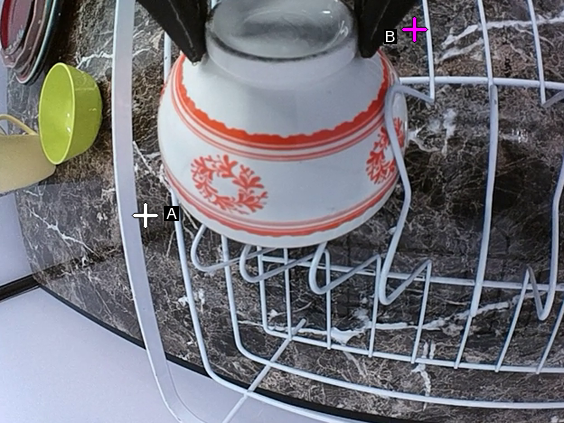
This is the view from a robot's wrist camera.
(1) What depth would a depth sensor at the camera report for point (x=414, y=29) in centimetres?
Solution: 15.3 centimeters
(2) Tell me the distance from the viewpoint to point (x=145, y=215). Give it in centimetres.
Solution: 29.5 centimeters
